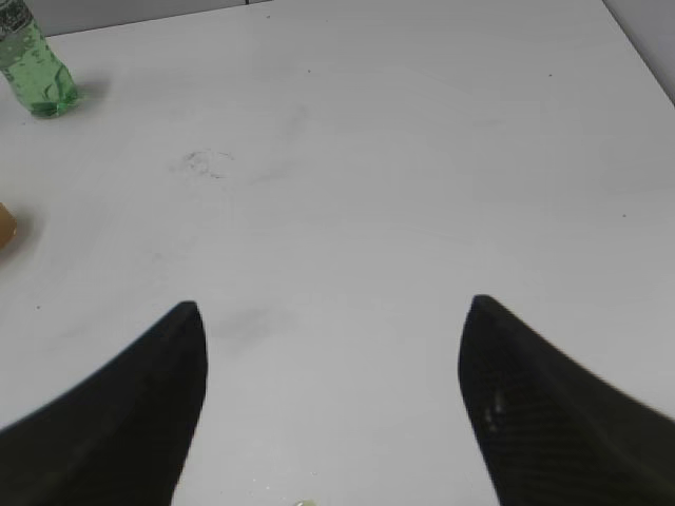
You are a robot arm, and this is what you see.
farther from camera (the spot at pixel column 524, row 417 vs the spot at pixel column 381, row 365) = The spot at pixel column 381, row 365
the spot at pixel column 141, row 479 z-depth = 8.1 centimetres
the spot at pixel column 85, row 304 z distance from camera = 40.7 centimetres
less depth (the spot at pixel column 73, row 72 vs the spot at pixel column 78, row 164) = The spot at pixel column 78, row 164
range to the spot at pixel column 573, row 295 = 35.5 centimetres
the spot at pixel column 73, row 72–the spot at pixel column 141, row 479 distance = 64.8 centimetres
